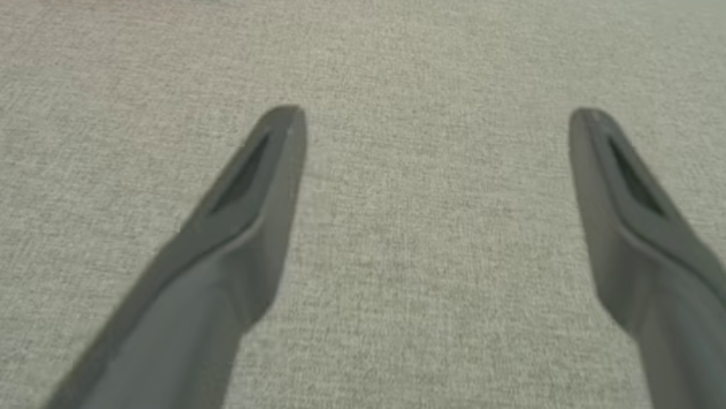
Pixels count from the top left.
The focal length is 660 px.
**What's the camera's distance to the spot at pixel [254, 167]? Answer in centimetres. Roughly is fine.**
9 centimetres

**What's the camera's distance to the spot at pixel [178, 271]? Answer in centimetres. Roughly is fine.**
8 centimetres

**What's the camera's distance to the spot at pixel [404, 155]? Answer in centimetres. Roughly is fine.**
26 centimetres

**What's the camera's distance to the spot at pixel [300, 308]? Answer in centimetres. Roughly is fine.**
22 centimetres

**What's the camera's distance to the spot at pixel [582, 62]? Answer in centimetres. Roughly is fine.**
33 centimetres

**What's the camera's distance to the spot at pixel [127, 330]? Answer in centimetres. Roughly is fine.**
7 centimetres

